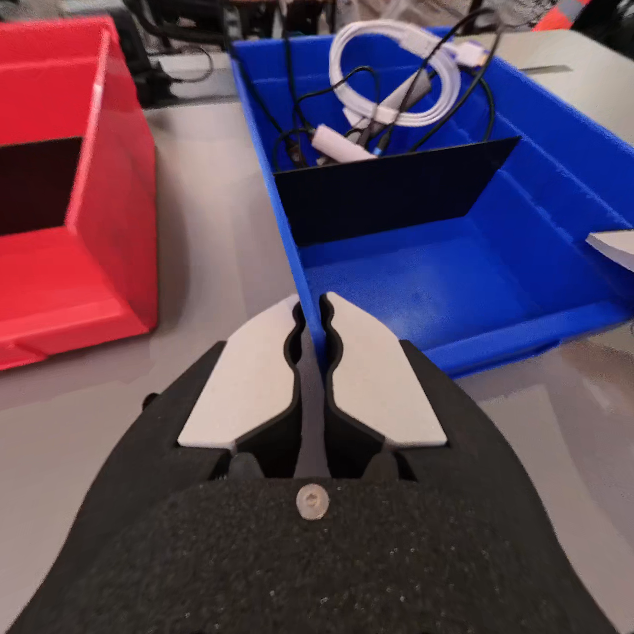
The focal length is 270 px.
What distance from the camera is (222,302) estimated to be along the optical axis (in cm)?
21.9

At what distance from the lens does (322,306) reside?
12.3 cm

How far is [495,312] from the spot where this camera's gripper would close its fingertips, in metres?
0.163

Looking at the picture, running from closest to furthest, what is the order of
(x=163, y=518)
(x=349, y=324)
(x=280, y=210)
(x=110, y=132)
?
1. (x=163, y=518)
2. (x=349, y=324)
3. (x=280, y=210)
4. (x=110, y=132)

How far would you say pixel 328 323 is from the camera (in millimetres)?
105

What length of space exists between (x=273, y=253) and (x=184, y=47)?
63.20 inches

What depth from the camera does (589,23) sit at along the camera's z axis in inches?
80.82

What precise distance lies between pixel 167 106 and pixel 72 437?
1.395ft

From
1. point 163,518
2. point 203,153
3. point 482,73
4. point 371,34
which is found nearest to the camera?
point 163,518

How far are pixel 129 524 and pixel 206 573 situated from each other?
0.064 ft

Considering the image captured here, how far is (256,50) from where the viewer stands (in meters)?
0.225

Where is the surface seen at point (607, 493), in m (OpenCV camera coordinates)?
(0.174, 0.106, 0.160)

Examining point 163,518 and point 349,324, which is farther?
point 349,324

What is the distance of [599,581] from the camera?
140 millimetres

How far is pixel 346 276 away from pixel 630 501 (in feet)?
0.748

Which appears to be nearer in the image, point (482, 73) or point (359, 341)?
point (359, 341)

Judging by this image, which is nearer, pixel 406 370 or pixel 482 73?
pixel 406 370

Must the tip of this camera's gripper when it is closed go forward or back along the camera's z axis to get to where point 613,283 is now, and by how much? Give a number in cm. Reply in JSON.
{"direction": "forward", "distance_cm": 2.6}

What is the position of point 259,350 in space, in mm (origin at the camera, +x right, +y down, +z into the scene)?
(-19, 11, 90)

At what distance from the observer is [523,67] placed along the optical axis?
1.492 feet

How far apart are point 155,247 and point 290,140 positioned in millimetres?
164

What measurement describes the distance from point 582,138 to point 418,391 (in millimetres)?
220

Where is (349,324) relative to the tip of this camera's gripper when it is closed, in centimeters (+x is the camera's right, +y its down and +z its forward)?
(1.4, 1.3, -4.0)

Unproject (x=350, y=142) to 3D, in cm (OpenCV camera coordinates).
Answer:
(3.1, -16.2, 24.7)

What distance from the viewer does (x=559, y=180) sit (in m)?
0.187

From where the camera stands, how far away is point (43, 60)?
250 millimetres

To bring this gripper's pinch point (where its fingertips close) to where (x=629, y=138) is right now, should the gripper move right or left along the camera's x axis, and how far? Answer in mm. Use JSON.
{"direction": "right", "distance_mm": 414}
